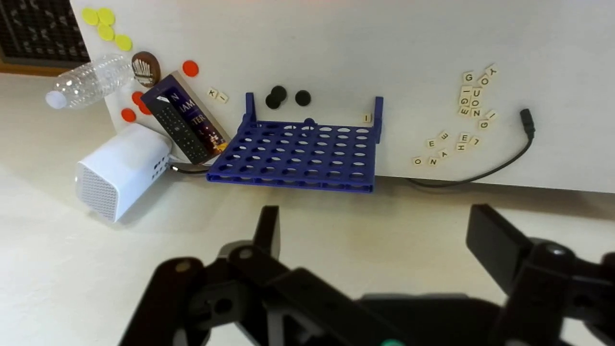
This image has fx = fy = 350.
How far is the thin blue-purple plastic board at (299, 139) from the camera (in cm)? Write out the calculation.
Actual size ≈ 25.9 cm
Edge pixels: (236, 135), (376, 145)
Apparent size = √((376 - 236)² + (145 - 135)²) = 140 px
Depth = focal length · actual size / apparent size = 350 · 25.9 / 140 = 64.8 cm
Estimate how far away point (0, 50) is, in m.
1.432
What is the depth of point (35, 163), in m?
0.940
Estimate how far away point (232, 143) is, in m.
0.635
